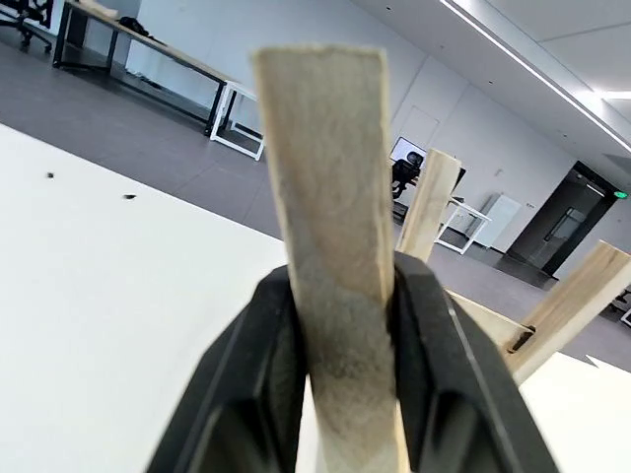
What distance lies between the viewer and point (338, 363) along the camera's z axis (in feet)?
0.237

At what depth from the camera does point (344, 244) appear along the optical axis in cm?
6.4

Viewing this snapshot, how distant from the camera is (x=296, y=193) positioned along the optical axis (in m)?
0.064

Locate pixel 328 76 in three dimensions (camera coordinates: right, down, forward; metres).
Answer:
(0.001, -0.035, 0.059)

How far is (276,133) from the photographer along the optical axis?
0.062 m

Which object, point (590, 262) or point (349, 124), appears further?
point (590, 262)

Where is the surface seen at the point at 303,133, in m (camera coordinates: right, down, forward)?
(-0.005, -0.025, 0.062)

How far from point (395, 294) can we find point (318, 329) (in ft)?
0.065

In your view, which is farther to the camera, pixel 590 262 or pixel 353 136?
pixel 590 262

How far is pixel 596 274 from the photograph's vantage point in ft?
0.770

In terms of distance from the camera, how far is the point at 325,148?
0.063 m

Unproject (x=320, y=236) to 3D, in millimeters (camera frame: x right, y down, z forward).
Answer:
(-1, -4, 64)

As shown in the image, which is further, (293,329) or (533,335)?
(533,335)

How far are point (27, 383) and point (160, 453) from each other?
22.3cm

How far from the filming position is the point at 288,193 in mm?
64

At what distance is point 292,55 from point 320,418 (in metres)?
0.087

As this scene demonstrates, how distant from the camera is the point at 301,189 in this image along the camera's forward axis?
0.209 feet

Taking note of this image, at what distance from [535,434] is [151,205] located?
0.504 metres

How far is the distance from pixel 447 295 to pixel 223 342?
49 mm

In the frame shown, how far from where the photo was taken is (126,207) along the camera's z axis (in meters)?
0.416

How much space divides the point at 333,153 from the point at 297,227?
1.7 centimetres
